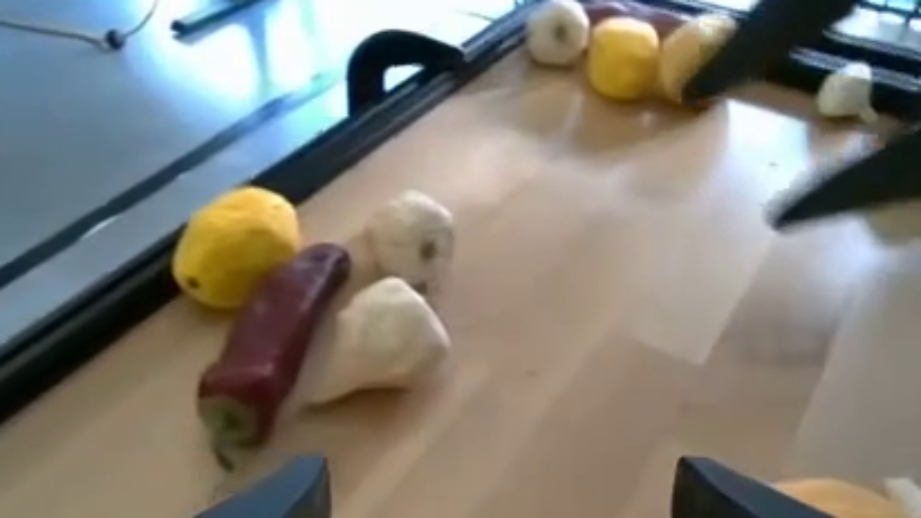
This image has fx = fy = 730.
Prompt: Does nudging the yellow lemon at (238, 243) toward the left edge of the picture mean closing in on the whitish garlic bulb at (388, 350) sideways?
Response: no

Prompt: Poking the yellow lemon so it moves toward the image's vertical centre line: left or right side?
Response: left

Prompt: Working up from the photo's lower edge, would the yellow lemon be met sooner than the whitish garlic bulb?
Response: no

